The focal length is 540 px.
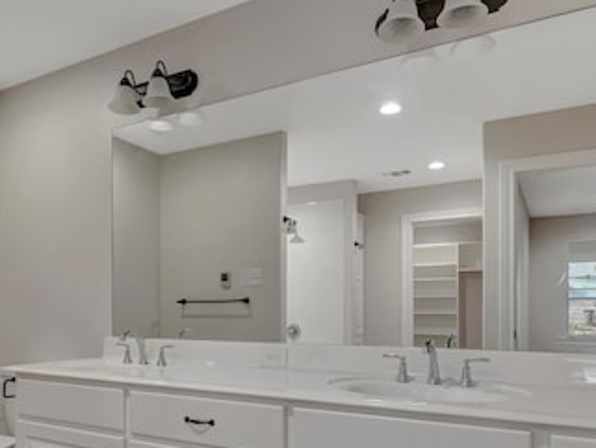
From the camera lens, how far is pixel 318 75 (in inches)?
86.2

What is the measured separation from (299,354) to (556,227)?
0.97 meters

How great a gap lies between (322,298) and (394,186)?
490mm

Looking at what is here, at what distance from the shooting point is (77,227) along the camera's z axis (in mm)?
2681

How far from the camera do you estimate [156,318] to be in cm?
246

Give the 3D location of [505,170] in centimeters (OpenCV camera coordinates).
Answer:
(67, -16, 193)

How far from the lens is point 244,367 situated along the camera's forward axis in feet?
7.15

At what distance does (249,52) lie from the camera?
7.67 ft

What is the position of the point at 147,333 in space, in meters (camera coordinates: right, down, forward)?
(-0.71, 0.52, 2.45)

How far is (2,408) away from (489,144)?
2705 millimetres

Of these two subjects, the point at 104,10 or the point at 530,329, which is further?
the point at 104,10

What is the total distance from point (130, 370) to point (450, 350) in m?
1.20

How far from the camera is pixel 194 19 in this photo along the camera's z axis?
245 centimetres

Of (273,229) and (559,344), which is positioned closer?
(559,344)

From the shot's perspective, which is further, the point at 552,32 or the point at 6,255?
the point at 6,255

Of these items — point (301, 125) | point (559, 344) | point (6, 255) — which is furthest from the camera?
point (6, 255)

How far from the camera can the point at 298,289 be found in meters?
2.14

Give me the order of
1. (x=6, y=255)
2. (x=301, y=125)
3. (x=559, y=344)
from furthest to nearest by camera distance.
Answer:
(x=6, y=255) > (x=301, y=125) > (x=559, y=344)

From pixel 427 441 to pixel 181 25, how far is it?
6.56ft

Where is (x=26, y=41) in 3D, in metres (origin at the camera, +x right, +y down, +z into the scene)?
(-1.27, -0.84, 2.55)

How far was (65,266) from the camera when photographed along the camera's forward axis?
2695mm

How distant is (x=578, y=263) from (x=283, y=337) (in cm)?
103

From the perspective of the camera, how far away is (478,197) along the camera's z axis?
197 centimetres
